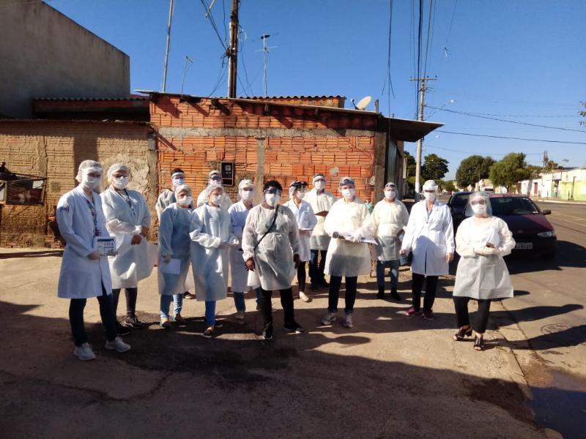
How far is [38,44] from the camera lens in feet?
43.3

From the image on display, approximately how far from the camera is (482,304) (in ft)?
13.7

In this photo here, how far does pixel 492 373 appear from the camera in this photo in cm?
373

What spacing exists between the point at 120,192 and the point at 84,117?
939 cm

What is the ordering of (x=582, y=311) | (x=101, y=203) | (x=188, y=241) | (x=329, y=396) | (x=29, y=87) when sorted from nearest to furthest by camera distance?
(x=329, y=396) < (x=101, y=203) < (x=188, y=241) < (x=582, y=311) < (x=29, y=87)

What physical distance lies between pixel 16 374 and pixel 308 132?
6.92m

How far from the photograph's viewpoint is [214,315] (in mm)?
4477

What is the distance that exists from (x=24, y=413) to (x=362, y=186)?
7085 mm

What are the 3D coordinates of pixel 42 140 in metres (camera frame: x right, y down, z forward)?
(-6.03, -1.92, 9.41)

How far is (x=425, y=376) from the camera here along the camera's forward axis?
3.60 m

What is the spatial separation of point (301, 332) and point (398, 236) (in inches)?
93.7

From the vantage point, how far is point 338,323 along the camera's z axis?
4949 millimetres

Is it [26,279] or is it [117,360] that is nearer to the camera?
[117,360]

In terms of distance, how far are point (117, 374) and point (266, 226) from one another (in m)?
1.97

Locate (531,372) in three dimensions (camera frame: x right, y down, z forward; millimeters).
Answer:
(2322, 1494, 3801)

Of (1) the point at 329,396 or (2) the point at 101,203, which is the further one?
(2) the point at 101,203

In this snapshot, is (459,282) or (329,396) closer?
(329,396)

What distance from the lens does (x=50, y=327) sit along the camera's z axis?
4.54m

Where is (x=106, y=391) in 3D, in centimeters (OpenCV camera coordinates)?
(-151, 140, 316)

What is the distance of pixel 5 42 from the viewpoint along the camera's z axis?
469 inches

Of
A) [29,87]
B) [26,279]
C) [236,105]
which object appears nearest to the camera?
[26,279]

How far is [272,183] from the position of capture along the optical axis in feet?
14.1

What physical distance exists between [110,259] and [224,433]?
2455 millimetres
